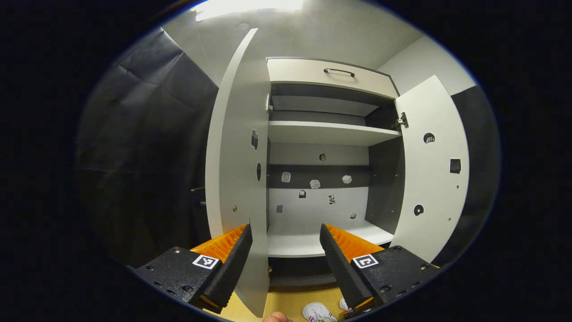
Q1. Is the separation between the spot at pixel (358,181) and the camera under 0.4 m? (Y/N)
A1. N

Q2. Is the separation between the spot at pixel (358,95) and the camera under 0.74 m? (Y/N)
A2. Y

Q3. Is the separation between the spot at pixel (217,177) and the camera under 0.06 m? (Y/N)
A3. N

